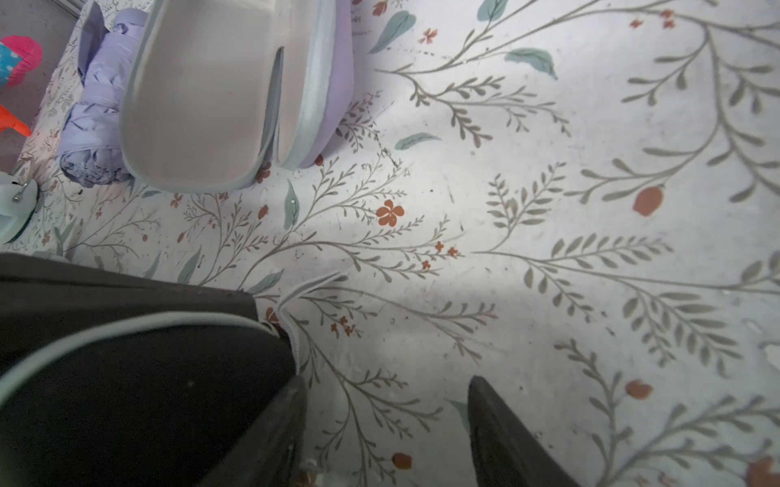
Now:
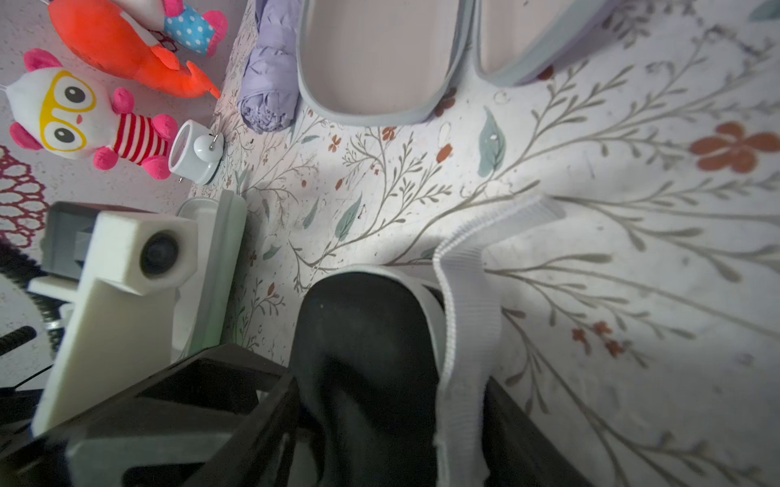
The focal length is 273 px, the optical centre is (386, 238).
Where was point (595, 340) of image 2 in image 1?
[341, 328]
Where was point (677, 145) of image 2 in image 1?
[372, 211]
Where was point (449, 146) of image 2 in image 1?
[266, 206]
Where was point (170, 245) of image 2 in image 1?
moved
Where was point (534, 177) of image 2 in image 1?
[313, 229]
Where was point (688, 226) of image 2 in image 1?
[375, 255]
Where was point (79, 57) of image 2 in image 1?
out of view
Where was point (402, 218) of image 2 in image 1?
[234, 264]
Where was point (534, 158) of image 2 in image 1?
[313, 217]
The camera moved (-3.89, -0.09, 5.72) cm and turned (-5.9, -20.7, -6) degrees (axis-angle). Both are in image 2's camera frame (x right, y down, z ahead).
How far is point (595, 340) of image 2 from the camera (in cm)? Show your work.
Match in image 1: (341, 328)
Lens distortion: small
With the camera's turn undone = (341, 328) rotated by (5.9, 20.7, 6) degrees = (433, 298)
Parallax in x = 433 - 595 = -162 px
Pixels from centre = 433 - 386 = 47 px
Depth = (focal length * move right - pixels from centre * move ahead) / parallax = (273 * (-3.89) - 47 * 5.72) / (-162) = (-1061.97 - 268.84) / (-162) = -1330.81 / (-162) = 8.2 cm
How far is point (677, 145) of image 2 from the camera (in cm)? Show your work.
Match in image 1: (372, 211)
Lens distortion: small
With the camera's turn undone = (372, 211) rotated by (5.9, 20.7, 6) degrees = (479, 184)
Parallax in x = 479 - 677 = -198 px
Pixels from centre = 479 - 386 = 93 px
Depth = (focal length * move right - pixels from centre * move ahead) / parallax = (273 * (-3.89) - 93 * 5.72) / (-198) = (-1061.97 - 531.96) / (-198) = -1593.93 / (-198) = 8.1 cm
